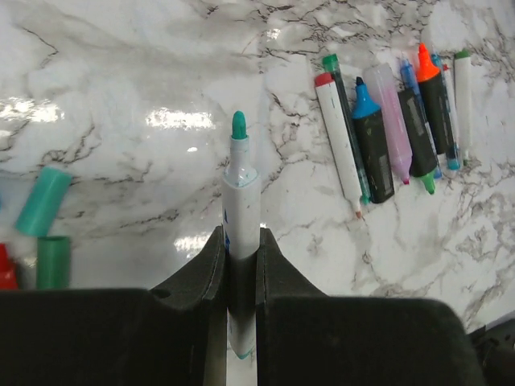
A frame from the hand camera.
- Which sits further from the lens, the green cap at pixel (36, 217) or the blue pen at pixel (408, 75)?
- the blue pen
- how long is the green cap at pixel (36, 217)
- ~3.0 cm
